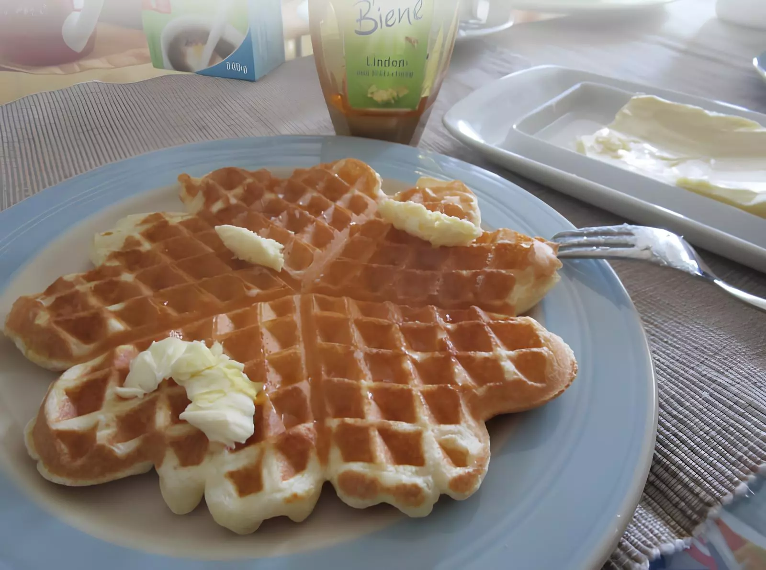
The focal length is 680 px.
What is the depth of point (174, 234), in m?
0.286
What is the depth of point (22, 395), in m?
0.231
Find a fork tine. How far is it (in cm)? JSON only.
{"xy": [597, 237], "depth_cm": 27.9}
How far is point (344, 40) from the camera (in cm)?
33.2
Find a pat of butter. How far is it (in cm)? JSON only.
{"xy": [201, 384], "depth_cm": 21.6}
